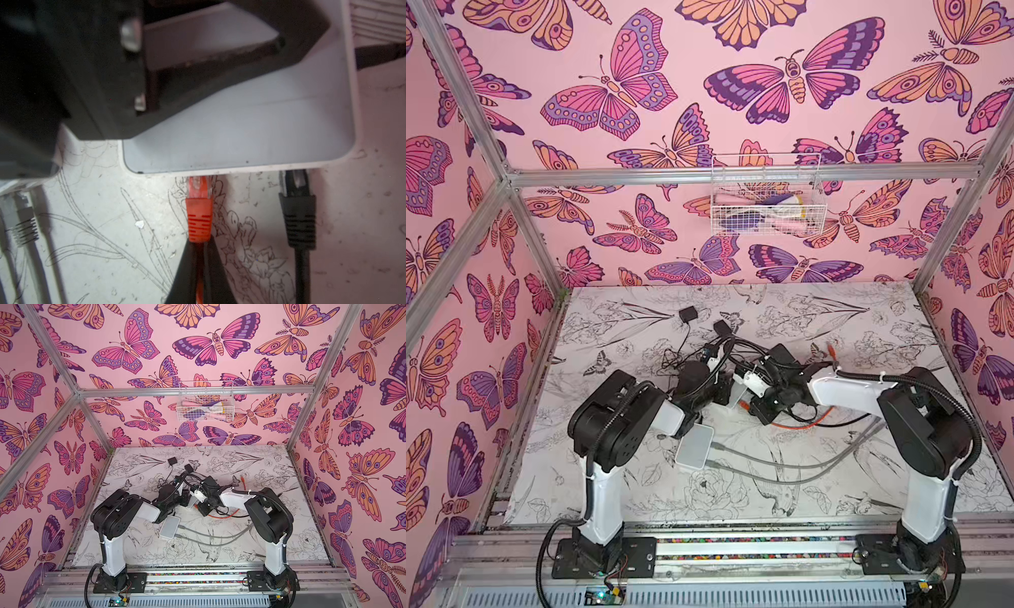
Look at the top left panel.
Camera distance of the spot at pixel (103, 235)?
approximately 0.113 meters
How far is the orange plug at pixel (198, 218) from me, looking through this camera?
approximately 0.085 meters
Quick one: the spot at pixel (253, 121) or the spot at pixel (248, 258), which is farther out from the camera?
the spot at pixel (248, 258)
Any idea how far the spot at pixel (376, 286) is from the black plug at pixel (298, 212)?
approximately 0.053 meters
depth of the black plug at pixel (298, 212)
approximately 0.076 meters
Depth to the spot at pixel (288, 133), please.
approximately 0.071 meters
